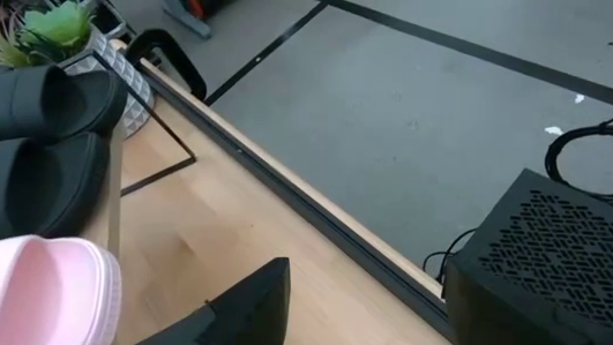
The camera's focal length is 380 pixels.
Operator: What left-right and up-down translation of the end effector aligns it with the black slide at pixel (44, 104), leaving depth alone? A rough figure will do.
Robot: 0.26 m left, then 0.03 m up.
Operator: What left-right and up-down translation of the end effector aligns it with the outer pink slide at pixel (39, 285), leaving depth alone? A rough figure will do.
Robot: 0.18 m left, then 0.06 m down.
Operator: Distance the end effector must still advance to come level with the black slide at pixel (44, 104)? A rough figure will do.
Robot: Roughly 0.24 m.
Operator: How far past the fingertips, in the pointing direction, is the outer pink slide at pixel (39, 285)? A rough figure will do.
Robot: Roughly 0.09 m.
